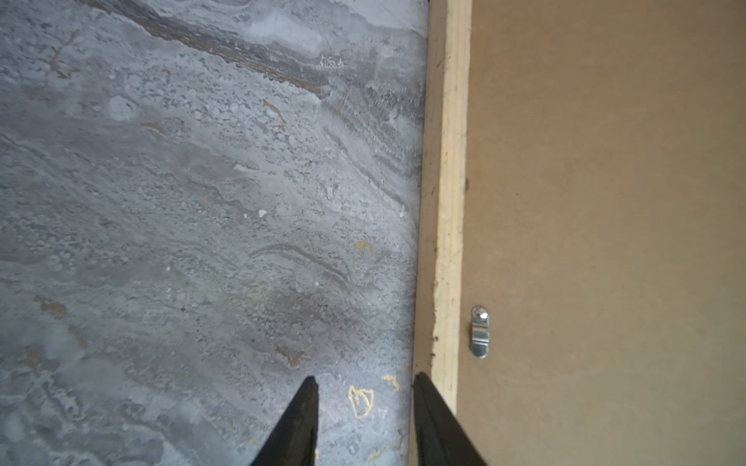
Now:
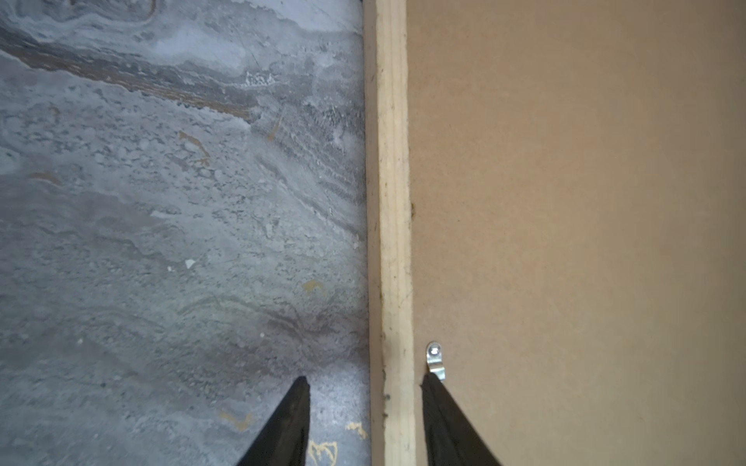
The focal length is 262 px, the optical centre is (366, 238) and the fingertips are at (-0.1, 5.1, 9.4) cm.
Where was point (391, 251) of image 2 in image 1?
[447, 211]
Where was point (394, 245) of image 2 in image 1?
[450, 206]
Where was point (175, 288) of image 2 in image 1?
[248, 233]
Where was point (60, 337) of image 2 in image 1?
[152, 263]
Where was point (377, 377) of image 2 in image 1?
[425, 322]
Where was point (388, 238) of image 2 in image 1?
[446, 199]
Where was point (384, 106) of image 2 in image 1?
[449, 88]
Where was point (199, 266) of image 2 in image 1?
[269, 216]
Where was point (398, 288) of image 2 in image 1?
[451, 244]
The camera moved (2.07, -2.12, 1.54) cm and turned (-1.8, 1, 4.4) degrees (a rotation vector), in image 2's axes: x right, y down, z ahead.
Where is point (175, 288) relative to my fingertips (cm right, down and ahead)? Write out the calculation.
Match in image 1: (248, 233)
Lens distortion: small
Without the rotation = (248, 233) rotated by (1.8, -1, -4.4) degrees = (242, 234)
Parallax in x = 242 - 175 = 67 px
Pixels from centre = 242 - 366 = -124 px
Depth = (focal length · move right - pixels from centre · move ahead) / parallax = (262 · 2.07 - (-124) · 1.54) / 67 = (542.34 - (-190.96)) / 67 = 733.3 / 67 = 10.9 cm
Right of the camera ≈ -8.0 cm
Down from the camera ≈ 1.9 cm
From the fingertips = (right, down, depth) - fingertips = (-8.0, 1.9, 10.9) - (-0.1, 5.1, 9.4) = (-7.9, -3.2, 1.5) cm
Would closing now pinch that exact spot? no
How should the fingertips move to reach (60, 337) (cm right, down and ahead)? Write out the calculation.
Match in image 1: (152, 263)
Lens distortion: small
Without the rotation = (152, 263) rotated by (1.8, -1, -4.4) degrees = (147, 272)
Parallax in x = 147 - 60 = 87 px
Pixels from centre = 147 - 366 = -219 px
Depth = (focal length · move right - pixels from centre · move ahead) / parallax = (262 · 2.07 - (-219) · 1.54) / 87 = (542.34 - (-337.26)) / 87 = 879.6 / 87 = 10.1 cm
Right of the camera ≈ -11.9 cm
Down from the camera ≈ 3.6 cm
From the fingertips = (right, down, depth) - fingertips = (-11.9, 3.6, 10.1) - (-0.1, 5.1, 9.4) = (-11.8, -1.5, 0.7) cm
Would closing now pinch that exact spot? no
